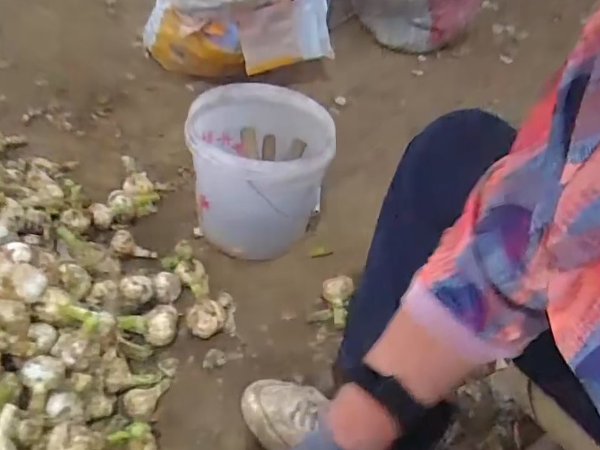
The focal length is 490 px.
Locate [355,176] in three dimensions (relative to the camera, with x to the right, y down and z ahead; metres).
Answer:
(0.119, -0.104, 1.031)

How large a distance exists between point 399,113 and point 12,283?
1058 mm

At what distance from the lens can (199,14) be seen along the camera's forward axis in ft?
3.35

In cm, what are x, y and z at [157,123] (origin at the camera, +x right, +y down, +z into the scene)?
(-32.7, -23.3, 111.4)

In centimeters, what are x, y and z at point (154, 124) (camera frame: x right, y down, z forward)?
(-33.3, -23.0, 111.3)

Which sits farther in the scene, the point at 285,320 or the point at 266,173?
the point at 285,320

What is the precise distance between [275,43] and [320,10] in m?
0.13

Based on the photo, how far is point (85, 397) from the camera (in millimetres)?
604

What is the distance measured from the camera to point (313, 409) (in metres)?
0.60

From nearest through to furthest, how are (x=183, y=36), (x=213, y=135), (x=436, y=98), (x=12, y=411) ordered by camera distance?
1. (x=12, y=411)
2. (x=213, y=135)
3. (x=183, y=36)
4. (x=436, y=98)

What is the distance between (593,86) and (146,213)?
80.0cm

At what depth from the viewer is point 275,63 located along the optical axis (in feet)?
3.95

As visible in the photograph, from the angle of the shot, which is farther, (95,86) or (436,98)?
(436,98)

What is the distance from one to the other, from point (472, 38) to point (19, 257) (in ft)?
4.80

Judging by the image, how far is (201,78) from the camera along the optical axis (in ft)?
3.93

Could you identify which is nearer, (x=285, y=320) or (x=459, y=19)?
(x=285, y=320)

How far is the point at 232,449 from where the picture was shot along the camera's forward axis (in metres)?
0.63

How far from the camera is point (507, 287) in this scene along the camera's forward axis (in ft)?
1.18

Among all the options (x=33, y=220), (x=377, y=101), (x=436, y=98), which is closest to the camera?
(x=33, y=220)

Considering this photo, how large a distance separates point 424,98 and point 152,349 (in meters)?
1.04

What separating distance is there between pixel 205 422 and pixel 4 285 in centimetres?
31.0

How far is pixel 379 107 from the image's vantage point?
1.30 metres

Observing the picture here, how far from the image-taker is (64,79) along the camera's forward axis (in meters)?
1.15
